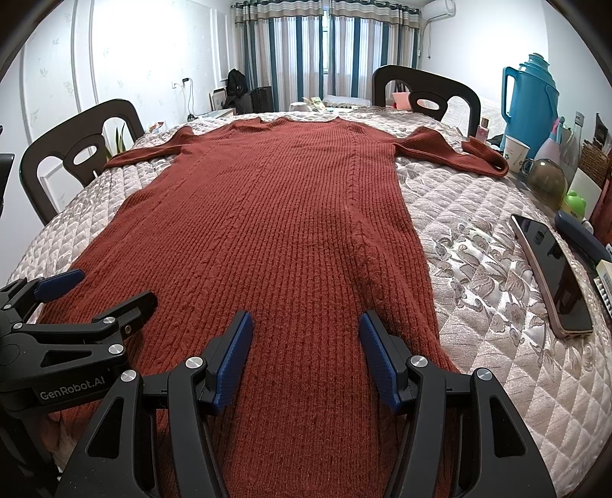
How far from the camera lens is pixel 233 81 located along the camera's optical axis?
9.073 ft

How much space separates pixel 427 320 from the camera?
0.364 ft

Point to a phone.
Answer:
(551, 276)

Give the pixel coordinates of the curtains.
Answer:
[306,50]

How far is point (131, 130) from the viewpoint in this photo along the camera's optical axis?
447 millimetres

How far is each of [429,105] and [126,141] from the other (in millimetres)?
1936

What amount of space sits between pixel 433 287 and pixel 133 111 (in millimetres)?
758

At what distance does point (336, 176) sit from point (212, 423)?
231 millimetres

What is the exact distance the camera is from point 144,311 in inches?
4.41

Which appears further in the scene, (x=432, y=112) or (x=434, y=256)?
(x=432, y=112)

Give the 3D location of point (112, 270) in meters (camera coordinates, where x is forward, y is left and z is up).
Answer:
(0.142, 0.153, -0.010)

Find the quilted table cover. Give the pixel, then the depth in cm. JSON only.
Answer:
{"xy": [478, 306], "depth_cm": 12.3}

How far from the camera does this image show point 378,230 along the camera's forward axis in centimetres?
16.7

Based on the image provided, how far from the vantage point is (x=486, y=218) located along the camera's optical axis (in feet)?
0.647

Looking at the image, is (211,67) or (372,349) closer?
(372,349)

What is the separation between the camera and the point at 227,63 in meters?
2.647

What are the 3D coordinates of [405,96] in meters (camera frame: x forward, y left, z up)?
(2.394, -1.355, 2.150)

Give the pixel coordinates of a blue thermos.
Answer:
[532, 100]

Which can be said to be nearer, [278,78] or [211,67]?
[211,67]

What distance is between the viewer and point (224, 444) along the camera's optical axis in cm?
7.2

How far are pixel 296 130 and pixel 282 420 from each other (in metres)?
0.416
